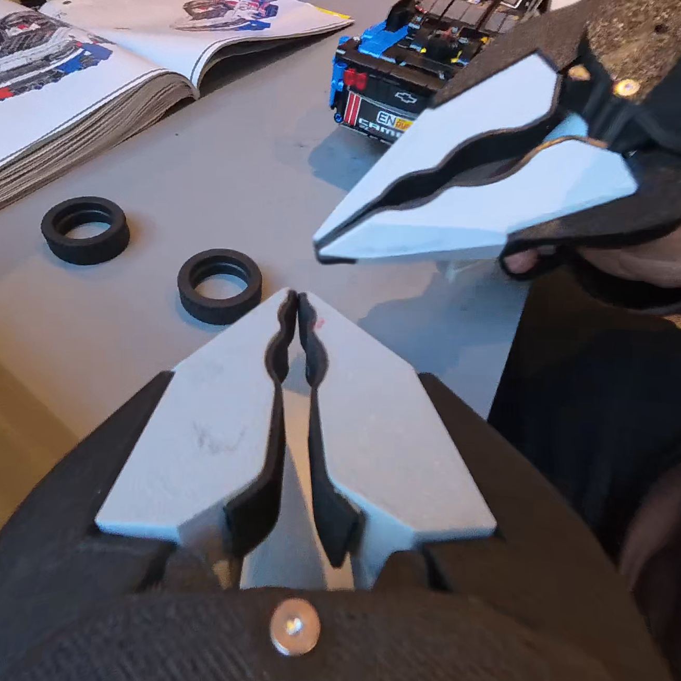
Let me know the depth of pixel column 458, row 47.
26.8 centimetres

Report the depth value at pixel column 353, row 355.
10.2 centimetres

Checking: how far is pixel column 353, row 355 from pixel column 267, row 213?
19.0 centimetres

